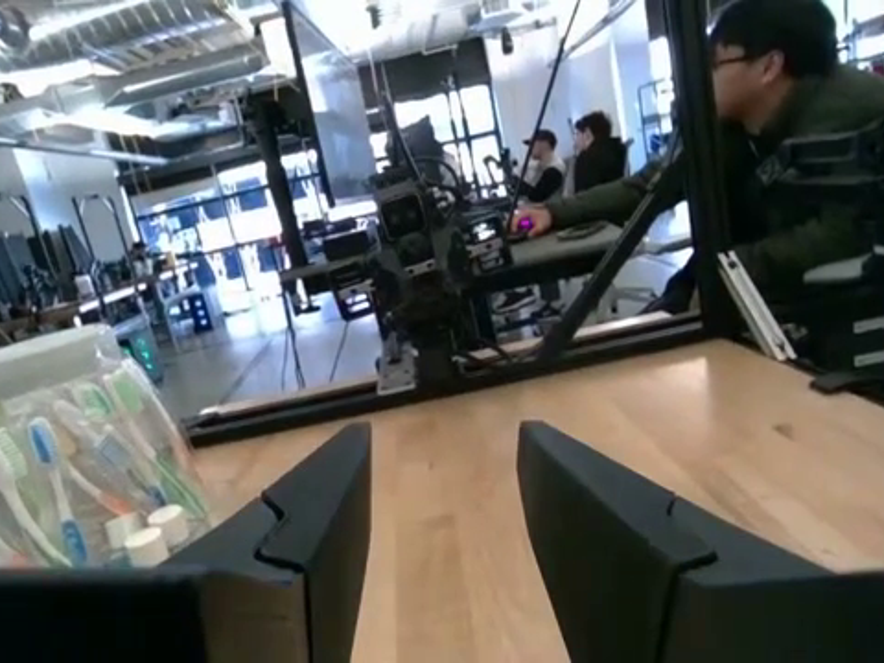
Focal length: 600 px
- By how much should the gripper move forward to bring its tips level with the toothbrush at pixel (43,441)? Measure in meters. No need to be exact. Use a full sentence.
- The forward distance from the fingertips along the approach axis to the toothbrush at pixel (43,441) is 0.21 m.
